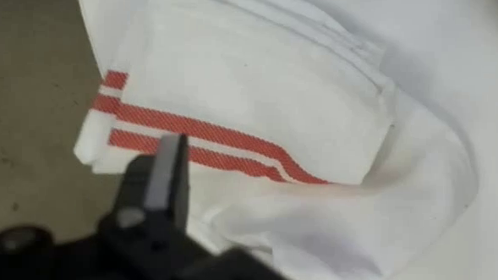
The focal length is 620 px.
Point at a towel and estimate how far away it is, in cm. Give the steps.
Position in the image: (334, 175)
Edges: (114, 61), (458, 213)
Apparent size = sqrt((458 - 114)**2 + (213 - 61)**2) = 376 px
Real size ~ 20.2 cm
Depth = focal length * real size / apparent size = 620 * 20.2 / 376 = 33.3 cm
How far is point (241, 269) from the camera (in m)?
0.095
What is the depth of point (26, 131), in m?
1.366
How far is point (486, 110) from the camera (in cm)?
33.9
